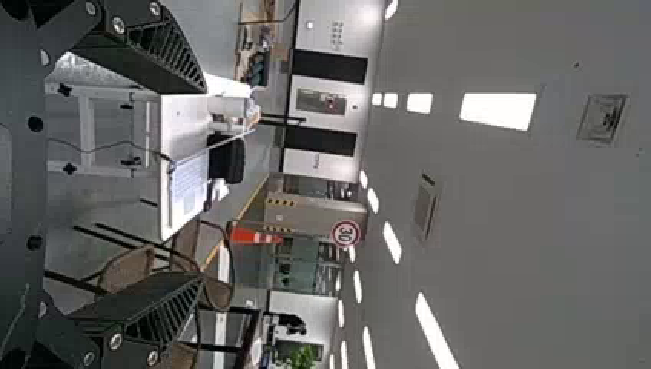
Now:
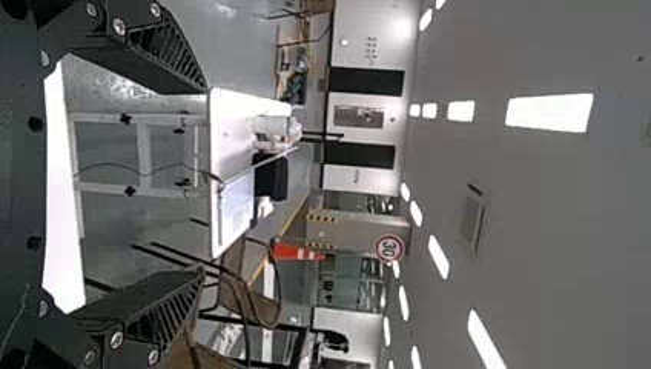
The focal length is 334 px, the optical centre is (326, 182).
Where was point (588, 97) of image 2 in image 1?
[532, 97]
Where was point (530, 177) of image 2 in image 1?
[478, 169]
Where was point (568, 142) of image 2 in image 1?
[514, 138]
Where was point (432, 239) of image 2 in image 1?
[387, 225]
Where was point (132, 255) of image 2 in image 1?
[73, 237]
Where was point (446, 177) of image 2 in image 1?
[402, 166]
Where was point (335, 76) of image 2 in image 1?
[299, 59]
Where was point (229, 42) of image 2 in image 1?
[187, 14]
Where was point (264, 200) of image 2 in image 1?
[219, 183]
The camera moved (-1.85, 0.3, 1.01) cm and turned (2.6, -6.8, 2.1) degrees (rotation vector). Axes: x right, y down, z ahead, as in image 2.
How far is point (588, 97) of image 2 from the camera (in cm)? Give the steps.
In image 1: (532, 97)
Lens distortion: small
With the camera's turn undone = (532, 97) rotated by (-2.6, 6.8, -2.1) degrees = (585, 98)
Shift in x = 585 - 588 = -3 px, too small to triangulate
Depth by eye: about 222.5 cm
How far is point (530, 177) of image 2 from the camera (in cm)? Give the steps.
In image 1: (478, 169)
Lens distortion: small
With the camera's turn undone = (478, 169) rotated by (-2.6, 6.8, -2.1) degrees = (528, 177)
Shift in x = 528 - 530 = -2 px, too small to triangulate
Depth by eye: about 286.9 cm
